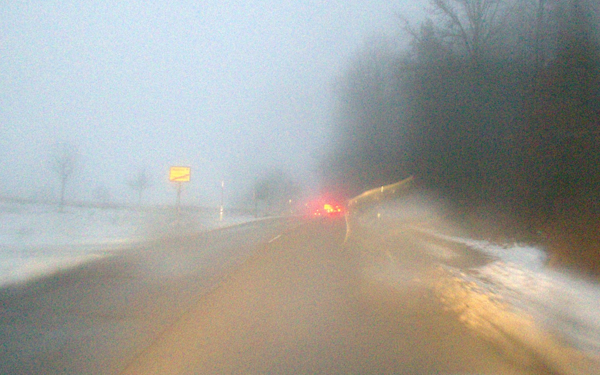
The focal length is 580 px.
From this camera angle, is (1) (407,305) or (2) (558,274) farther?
(2) (558,274)

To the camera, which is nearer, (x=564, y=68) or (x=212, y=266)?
(x=212, y=266)

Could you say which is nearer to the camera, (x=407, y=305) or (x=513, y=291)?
(x=407, y=305)

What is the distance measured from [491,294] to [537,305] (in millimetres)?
594

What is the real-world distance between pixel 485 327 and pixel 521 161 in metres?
13.3

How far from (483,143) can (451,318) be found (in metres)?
20.3

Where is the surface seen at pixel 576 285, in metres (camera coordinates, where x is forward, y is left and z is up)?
(8.91, -4.28, -1.44)

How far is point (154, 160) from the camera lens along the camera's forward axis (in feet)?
85.1

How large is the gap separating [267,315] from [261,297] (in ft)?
4.50

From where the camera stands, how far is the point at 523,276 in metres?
10.1

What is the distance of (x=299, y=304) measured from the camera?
787 cm

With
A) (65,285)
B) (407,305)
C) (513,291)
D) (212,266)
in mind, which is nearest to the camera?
(407,305)

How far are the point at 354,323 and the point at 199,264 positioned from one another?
6.14m

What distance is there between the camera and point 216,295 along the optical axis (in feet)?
29.0

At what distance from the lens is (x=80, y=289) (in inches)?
360

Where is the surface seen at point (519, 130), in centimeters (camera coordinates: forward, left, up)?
(1984, -755, 187)

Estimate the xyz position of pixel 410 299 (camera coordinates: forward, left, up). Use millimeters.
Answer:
(8450, -1612, -1557)

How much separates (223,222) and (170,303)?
25.1 meters

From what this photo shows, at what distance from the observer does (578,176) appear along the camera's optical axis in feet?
67.0

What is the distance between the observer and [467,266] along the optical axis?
12.1 meters

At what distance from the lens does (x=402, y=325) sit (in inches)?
265

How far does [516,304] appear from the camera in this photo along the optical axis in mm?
7546

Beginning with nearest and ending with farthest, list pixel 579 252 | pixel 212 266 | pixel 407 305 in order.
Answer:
pixel 407 305 → pixel 579 252 → pixel 212 266
